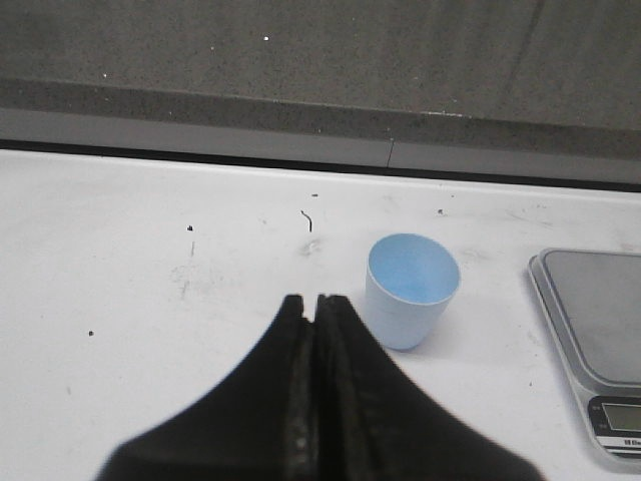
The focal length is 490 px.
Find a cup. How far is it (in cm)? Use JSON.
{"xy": [413, 280], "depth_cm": 45.2}
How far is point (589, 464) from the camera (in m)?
0.373
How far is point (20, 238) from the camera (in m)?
0.486
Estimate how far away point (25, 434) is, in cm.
35.4
